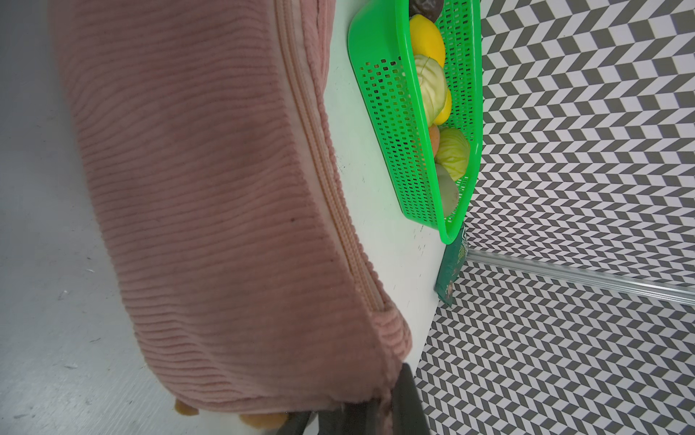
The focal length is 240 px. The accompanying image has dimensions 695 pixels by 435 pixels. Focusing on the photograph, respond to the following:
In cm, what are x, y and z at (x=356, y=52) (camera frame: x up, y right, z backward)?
(18.6, -0.1, -27.9)

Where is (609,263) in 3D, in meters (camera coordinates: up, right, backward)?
(-0.104, 0.737, -0.709)

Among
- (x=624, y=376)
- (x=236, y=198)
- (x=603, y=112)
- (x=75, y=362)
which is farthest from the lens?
(x=624, y=376)

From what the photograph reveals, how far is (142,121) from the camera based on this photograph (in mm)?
97

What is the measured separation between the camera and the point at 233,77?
92 millimetres

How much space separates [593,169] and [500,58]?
306mm

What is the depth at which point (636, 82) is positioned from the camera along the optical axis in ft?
1.29

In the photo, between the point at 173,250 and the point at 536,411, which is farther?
the point at 536,411

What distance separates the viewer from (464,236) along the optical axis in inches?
32.67

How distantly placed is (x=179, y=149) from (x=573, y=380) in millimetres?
959

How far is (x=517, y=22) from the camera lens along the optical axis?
413 millimetres

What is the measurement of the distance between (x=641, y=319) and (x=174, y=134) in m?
1.06

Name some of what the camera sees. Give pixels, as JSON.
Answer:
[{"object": "decoration", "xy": [259, 419]}]

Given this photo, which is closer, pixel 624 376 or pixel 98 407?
pixel 98 407

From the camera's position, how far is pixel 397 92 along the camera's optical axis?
0.29m

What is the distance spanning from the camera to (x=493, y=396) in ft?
2.30

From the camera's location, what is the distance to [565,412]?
632mm

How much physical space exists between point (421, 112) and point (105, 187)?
0.28 metres
